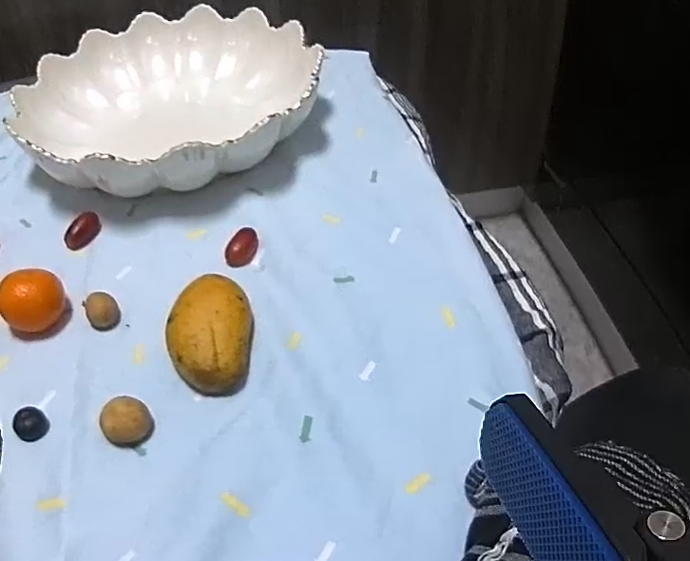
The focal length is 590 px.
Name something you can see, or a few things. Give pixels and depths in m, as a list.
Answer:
- dark plum [30, 422]: 0.290 m
- light blue cloth [327, 430]: 0.306 m
- empty white scalloped bowl [170, 106]: 0.540 m
- mango [208, 332]: 0.319 m

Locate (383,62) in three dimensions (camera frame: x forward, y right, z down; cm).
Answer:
(83.6, 6.5, -32.2)

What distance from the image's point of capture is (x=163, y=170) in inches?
15.43

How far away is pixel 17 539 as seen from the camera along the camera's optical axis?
0.248 metres

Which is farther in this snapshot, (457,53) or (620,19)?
(457,53)

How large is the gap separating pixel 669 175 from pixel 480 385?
21.03 inches

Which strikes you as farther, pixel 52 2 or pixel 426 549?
pixel 52 2

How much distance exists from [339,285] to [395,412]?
0.324 ft

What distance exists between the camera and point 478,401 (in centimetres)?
31.9

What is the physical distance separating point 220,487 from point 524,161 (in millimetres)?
894

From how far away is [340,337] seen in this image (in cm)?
35.0

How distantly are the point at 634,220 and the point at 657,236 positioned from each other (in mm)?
53

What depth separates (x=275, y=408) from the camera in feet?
1.035

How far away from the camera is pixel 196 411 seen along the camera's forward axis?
1.032ft

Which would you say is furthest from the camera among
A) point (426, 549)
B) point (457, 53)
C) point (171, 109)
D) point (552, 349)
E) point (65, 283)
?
point (457, 53)

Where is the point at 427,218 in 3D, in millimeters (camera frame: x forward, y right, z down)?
(417, 59, -43)

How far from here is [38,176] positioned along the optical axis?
469 mm

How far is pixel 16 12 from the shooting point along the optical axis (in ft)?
2.087
